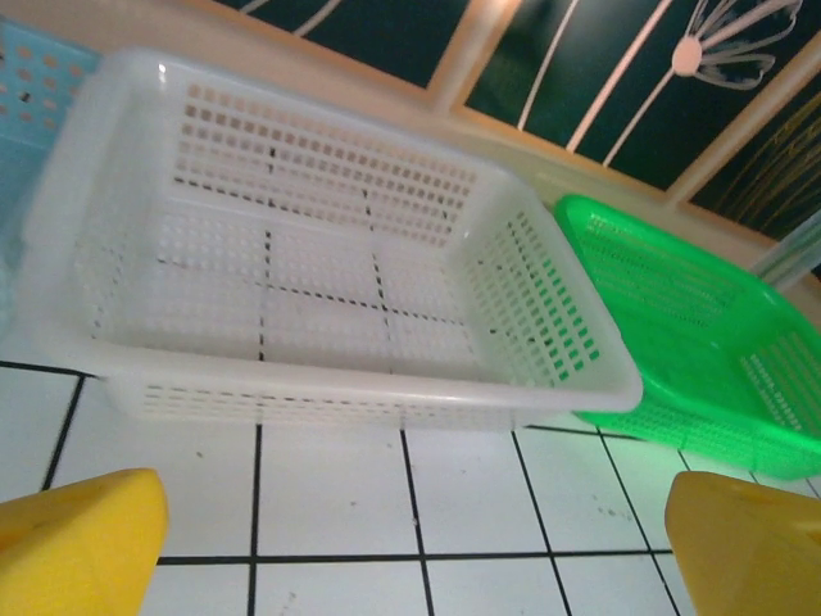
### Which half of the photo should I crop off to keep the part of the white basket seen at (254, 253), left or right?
Right

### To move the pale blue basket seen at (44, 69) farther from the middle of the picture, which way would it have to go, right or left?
Left

